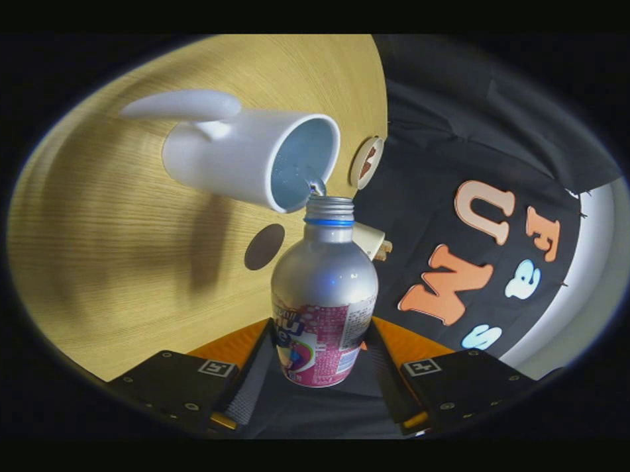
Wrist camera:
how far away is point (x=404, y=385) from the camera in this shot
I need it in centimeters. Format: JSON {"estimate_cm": 5.9}
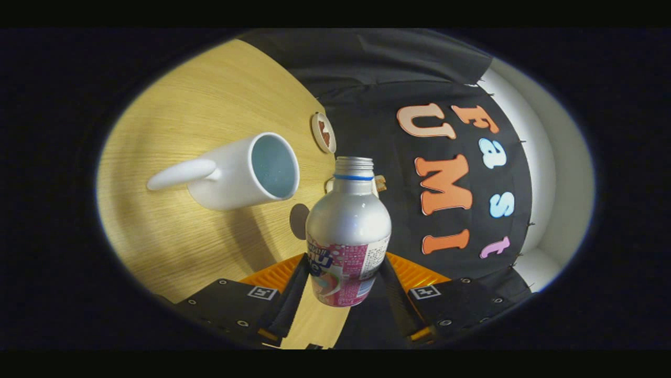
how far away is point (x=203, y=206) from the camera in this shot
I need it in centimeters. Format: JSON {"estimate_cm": 12.9}
